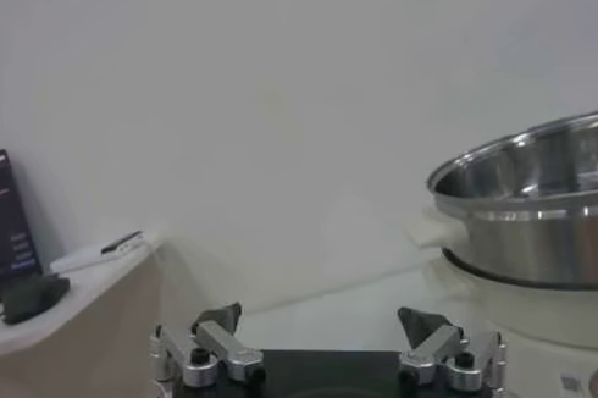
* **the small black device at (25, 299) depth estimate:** 517 mm
